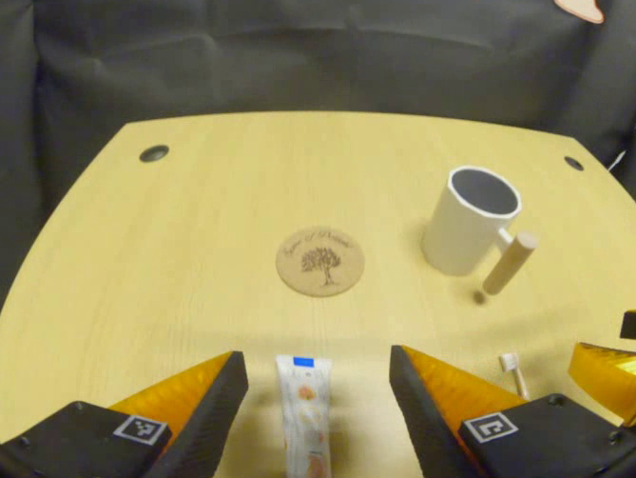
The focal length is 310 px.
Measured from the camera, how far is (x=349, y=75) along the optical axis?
0.633 m

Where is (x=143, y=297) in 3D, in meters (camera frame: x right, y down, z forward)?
(-0.192, 0.076, 0.292)

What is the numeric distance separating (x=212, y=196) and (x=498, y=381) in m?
0.438

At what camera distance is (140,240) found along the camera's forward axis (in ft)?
1.147

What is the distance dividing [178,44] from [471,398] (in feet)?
2.793

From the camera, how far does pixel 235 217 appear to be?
387 millimetres

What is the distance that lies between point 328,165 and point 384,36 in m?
0.422

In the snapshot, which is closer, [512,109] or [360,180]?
[360,180]

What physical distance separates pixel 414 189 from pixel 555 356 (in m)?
0.329

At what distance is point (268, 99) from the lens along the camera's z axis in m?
0.685

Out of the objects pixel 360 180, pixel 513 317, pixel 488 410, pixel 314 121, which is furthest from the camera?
pixel 314 121

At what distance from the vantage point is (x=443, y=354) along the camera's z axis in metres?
0.251

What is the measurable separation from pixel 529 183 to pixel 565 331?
324 millimetres

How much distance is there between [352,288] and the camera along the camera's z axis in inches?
12.17

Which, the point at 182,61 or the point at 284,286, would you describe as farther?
the point at 182,61

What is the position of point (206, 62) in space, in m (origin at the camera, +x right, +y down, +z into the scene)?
(-0.276, -0.483, 0.591)

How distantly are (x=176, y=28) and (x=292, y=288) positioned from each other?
730mm

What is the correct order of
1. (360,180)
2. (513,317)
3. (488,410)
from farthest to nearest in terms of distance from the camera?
(360,180), (513,317), (488,410)

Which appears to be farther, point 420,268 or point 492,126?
point 492,126

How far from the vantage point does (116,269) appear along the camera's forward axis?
12.40 inches

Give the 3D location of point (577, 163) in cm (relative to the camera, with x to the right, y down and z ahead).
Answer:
(64.3, -19.7, 52.6)

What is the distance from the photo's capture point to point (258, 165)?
46.8cm

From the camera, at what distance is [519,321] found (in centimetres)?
27.4
